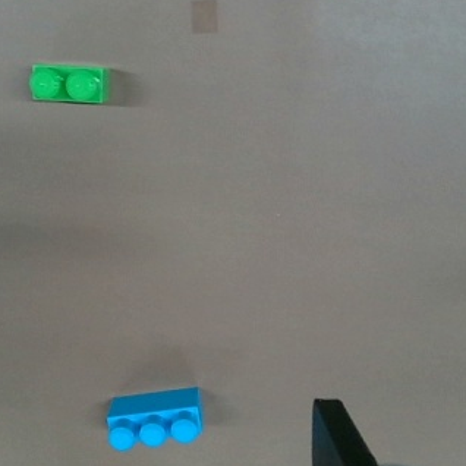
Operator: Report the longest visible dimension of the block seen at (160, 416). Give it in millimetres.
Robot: 97 millimetres
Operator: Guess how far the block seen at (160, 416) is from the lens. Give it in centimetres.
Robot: 57 centimetres
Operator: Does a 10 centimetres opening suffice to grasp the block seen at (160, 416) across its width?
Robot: Yep
